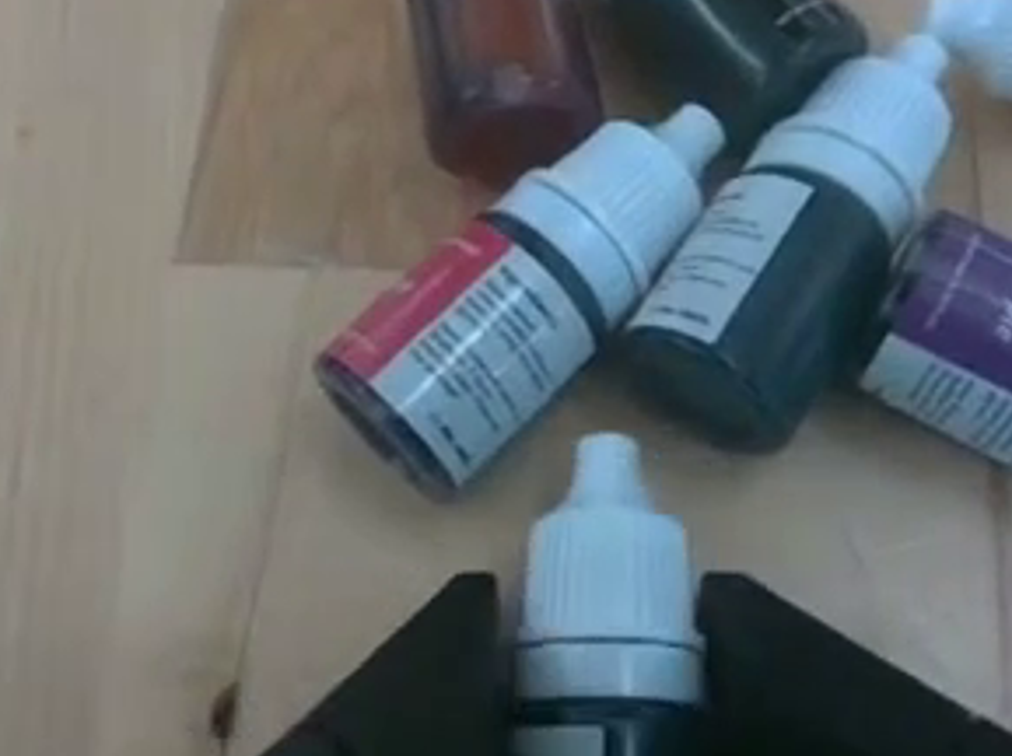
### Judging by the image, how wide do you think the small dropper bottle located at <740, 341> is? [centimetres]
1.7 centimeters

